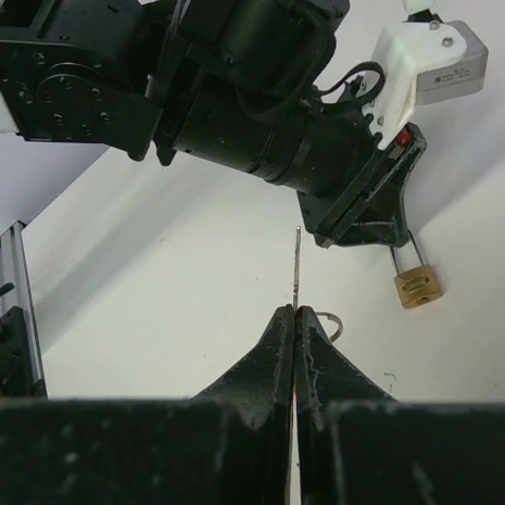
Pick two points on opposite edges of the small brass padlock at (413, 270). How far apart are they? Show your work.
Actual span: about 2.7 cm
Edges: (395, 278), (428, 265)
Span in the image = sqrt((428 - 395)^2 + (278 - 265)^2) = 35 px
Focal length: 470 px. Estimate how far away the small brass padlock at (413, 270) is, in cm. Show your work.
Distance = focal length * actual span / span in the image = 470 * 2.7 / 35 = 36.3 cm
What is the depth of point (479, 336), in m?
0.324
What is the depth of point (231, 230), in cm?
50.4
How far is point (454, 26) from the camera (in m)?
0.253
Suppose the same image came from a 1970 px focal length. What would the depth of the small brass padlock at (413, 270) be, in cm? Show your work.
Distance = focal length * actual span / span in the image = 1970 * 2.7 / 35 = 152.0 cm
